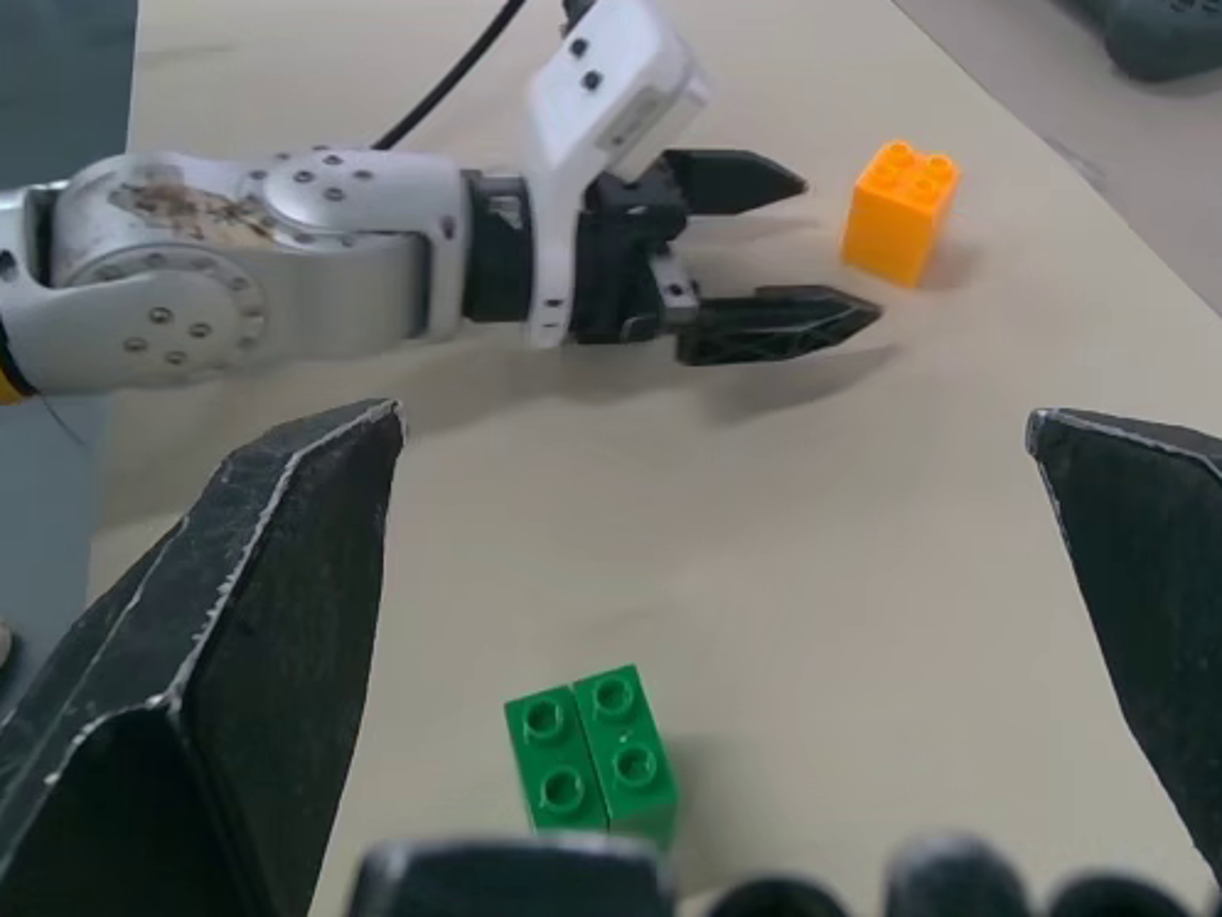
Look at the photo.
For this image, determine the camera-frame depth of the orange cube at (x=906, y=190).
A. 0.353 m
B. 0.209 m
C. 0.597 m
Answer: A. 0.353 m
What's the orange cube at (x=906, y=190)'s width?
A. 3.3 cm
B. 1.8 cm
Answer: A. 3.3 cm
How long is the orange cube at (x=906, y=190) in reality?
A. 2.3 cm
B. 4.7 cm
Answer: B. 4.7 cm
